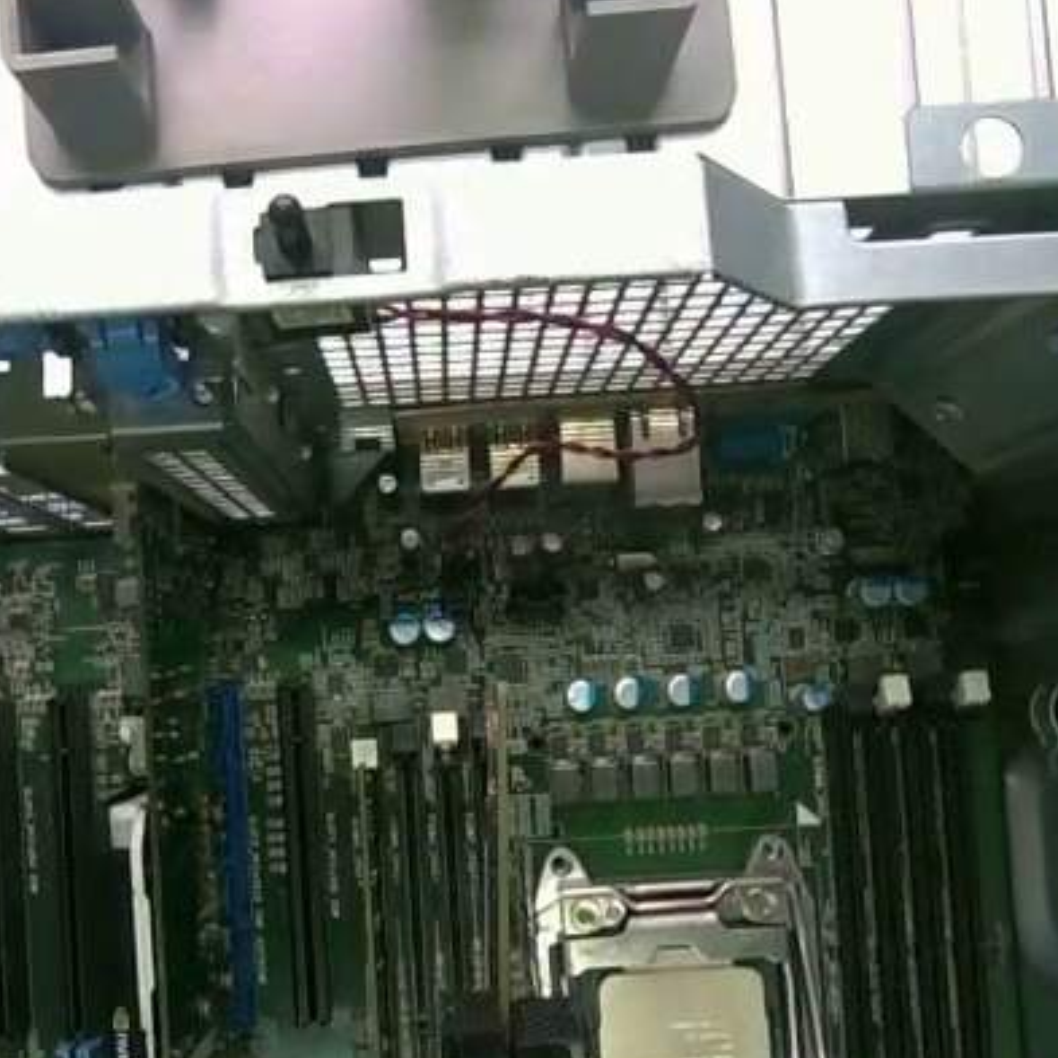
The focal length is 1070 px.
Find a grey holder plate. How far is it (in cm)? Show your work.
Pixel: (157, 74)
Opposite edges: (20, 80), (733, 80)
Span in the image = 733 - 20 = 713 px
Actual span ≈ 19.9 cm
Distance from the camera = focal length * actual span / span in the image = 1070 * 19.9 / 713 = 29.9 cm
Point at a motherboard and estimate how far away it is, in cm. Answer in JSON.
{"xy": [192, 808], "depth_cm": 24.0}
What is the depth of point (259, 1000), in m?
0.284
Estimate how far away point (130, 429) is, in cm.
18.0
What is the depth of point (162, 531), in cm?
23.3
